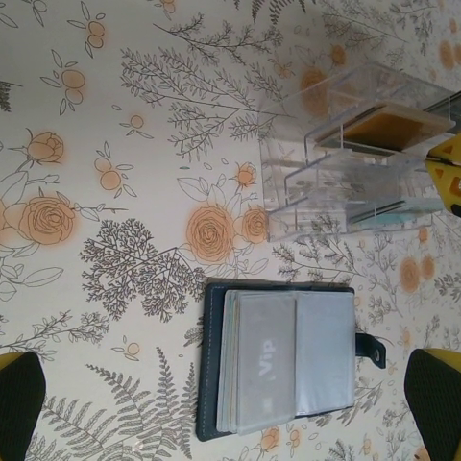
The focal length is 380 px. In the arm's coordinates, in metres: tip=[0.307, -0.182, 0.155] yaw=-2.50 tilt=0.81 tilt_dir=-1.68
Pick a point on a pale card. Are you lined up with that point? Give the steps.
Pale card: pixel (261, 370)
Where the gripper would land, going straight down: (76, 317)
Error right in the image ≈ 0.127 m
Error up in the image ≈ -0.046 m
Image right, in the arm's axes = (cos(yaw), sin(yaw)) = (cos(-2.50), sin(-2.50)) = (-0.801, -0.598)
Image up, in the arm's axes = (-sin(yaw), cos(yaw)) = (0.598, -0.801)
Move = error right × image right + error up × image up = 0.127 × (-0.801, -0.598) + (-0.046) × (0.598, -0.801) = (-0.129, -0.039) m
Goal = tip + move = (0.307, -0.182) + (-0.129, -0.039) = (0.178, -0.221) m
Length of the move = √((-0.129)² + (-0.039)²) = 0.135 m
Lined up (within 0.02 m)? 0.135 ≥ 0.02, so no
